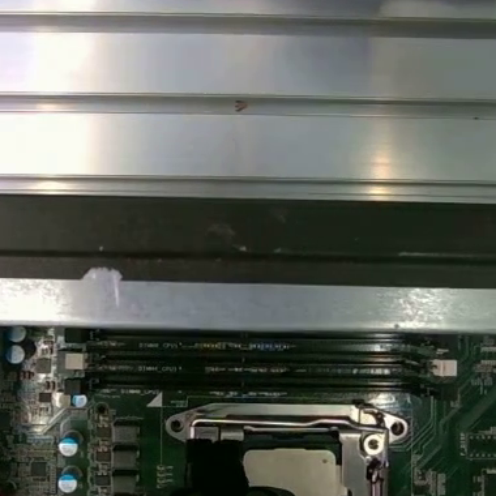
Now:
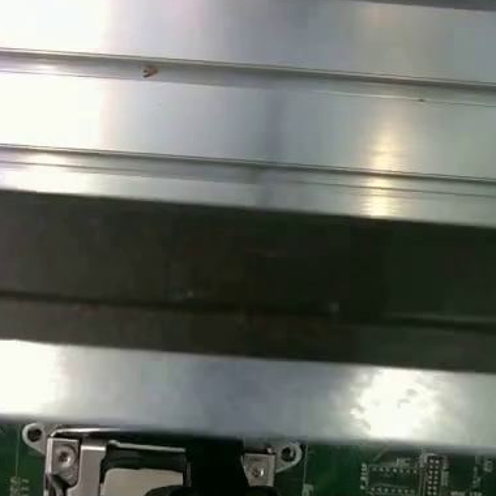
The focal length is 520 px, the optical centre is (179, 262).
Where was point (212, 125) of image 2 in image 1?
[298, 150]
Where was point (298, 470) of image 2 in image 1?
[406, 441]
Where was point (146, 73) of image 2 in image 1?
[238, 108]
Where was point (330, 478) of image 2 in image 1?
[435, 446]
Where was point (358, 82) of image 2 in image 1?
[421, 106]
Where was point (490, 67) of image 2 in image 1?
out of view
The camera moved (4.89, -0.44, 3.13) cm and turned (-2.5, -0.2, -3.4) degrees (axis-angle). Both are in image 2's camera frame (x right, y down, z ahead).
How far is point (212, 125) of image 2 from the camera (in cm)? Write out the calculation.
In image 1: (298, 150)
Lens distortion: small
With the camera's turn undone = (298, 150) rotated by (2.5, 0.2, 3.4) degrees = (308, 133)
Parallax in x = 308 - 212 = 96 px
Pixels from centre = 308 - 179 = 129 px
Depth = (focal length × move right - pixels from centre × move ahead) / parallax = (520 × 4.89 - 129 × 3.13) / 96 = (2542.8 - 403.77) / 96 = 2139.03 / 96 = 22.3 cm
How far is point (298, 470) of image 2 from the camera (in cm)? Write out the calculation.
In image 1: (406, 441)
Lens distortion: small
With the camera's turn undone = (406, 441) rotated by (2.5, 0.2, 3.4) degrees = (395, 429)
Parallax in x = 395 - 298 = 97 px
Pixels from centre = 395 - 179 = 216 px
Depth = (focal length × move right - pixels from centre × move ahead) / parallax = (520 × 4.89 - 216 × 3.13) / 97 = (2542.8 - 676.08) / 97 = 1866.72 / 97 = 19.2 cm
